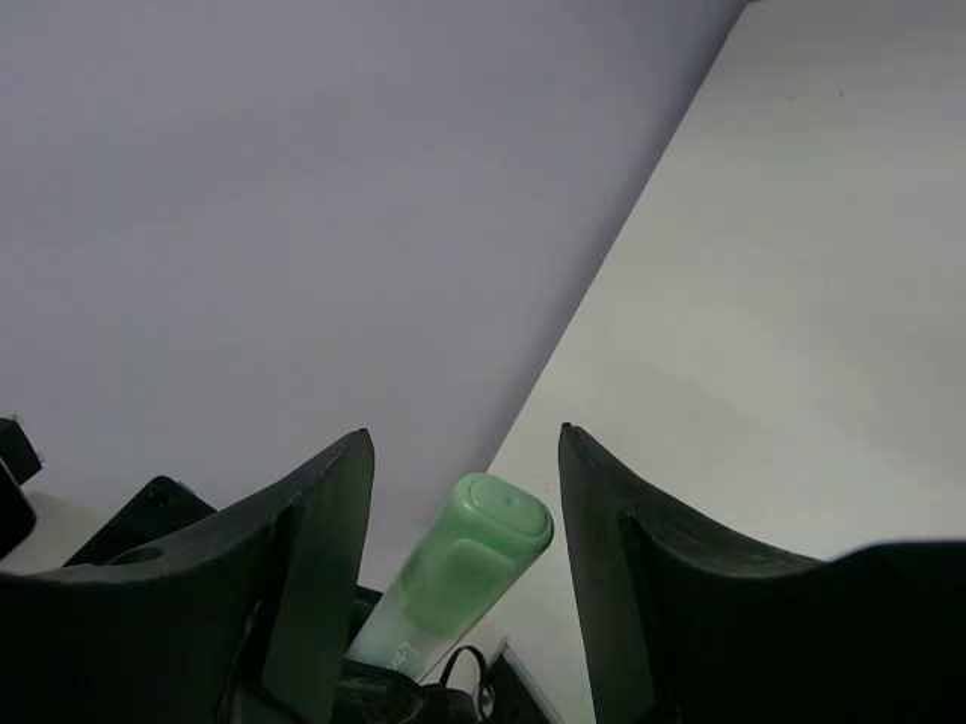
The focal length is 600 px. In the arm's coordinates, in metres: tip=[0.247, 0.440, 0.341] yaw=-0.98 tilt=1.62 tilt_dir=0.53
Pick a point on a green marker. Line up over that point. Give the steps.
Green marker: at (491, 528)
Where the gripper would land: (949, 688)
Error right in the picture: about 0.014 m (as if seen from straight overhead; perspective puts the point's pixel left of the landing spot)
Error up in the picture: about -0.031 m (as if seen from straight overhead; perspective puts the point's pixel above the landing spot)
Picture right, in the arm's axes = (cos(yaw), sin(yaw)) = (cos(-0.98), sin(-0.98)) = (0.557, -0.830)
Picture up, in the arm's axes = (-sin(yaw), cos(yaw)) = (0.830, 0.557)
Move = error right * picture right + error up * picture up = 0.014 * (0.557, -0.830) + (-0.031) * (0.830, 0.557) = (-0.018, -0.029) m
New position = tip + move = (0.247, 0.440) + (-0.018, -0.029) = (0.229, 0.411) m
Length of the move = sqrt((-0.018)^2 + (-0.029)^2) = 0.034 m
Lined up before moving (within 0.02 m)? 0.034 >= 0.02, so no
